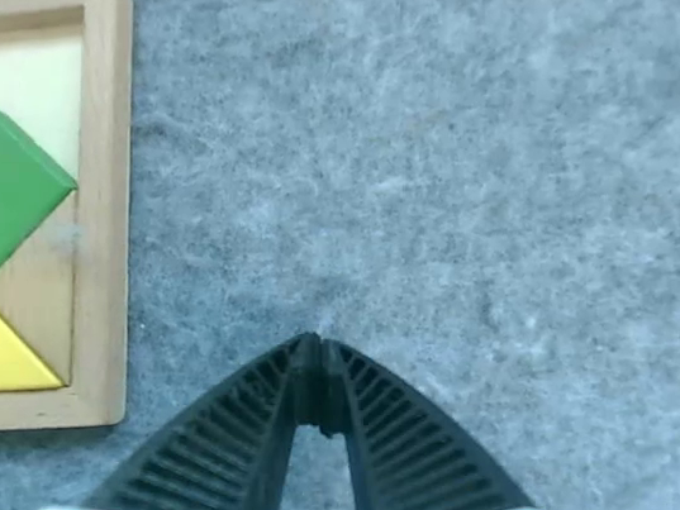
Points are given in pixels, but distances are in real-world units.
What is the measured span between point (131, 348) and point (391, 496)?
0.291ft

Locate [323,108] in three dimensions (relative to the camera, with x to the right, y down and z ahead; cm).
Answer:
(-0.4, -3.9, 15.1)

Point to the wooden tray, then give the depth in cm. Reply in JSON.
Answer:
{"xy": [104, 192], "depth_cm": 14.7}

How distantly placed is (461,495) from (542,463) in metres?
0.06

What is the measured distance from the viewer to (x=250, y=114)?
0.504ft

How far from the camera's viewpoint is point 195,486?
0.280 feet

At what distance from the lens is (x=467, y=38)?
0.15 metres

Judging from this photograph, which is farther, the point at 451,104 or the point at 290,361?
the point at 451,104

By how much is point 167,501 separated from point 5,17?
14.5 cm

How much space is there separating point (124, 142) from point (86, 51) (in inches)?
1.06

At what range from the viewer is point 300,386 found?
0.374 feet

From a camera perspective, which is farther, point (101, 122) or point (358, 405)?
point (101, 122)

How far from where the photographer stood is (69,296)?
0.472 ft

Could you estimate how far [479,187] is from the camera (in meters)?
0.14

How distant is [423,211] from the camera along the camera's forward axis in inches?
5.63

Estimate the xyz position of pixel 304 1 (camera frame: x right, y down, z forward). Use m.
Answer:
(-0.010, -0.070, 0.157)

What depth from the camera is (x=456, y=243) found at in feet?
0.46

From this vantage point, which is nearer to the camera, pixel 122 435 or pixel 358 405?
pixel 358 405
